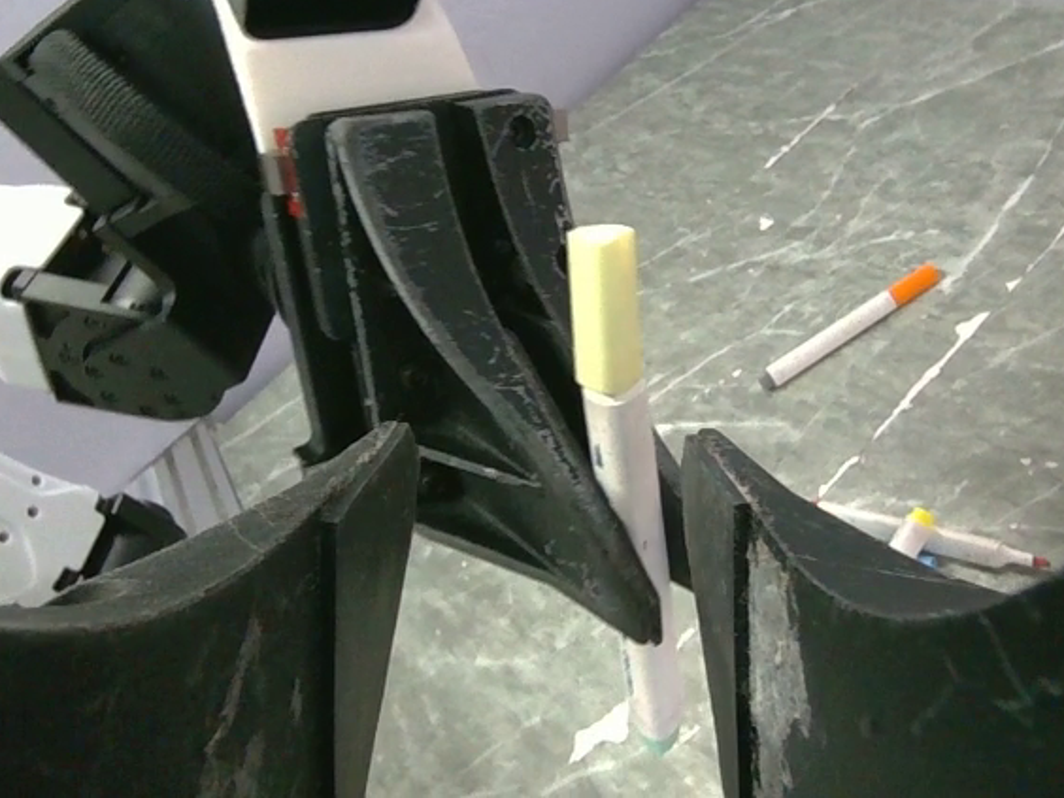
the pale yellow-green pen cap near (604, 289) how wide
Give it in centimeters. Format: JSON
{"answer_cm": 1.2}

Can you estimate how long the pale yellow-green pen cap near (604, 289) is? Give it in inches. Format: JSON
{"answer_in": 1.2}

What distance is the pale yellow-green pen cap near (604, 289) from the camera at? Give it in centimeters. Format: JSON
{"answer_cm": 15.0}

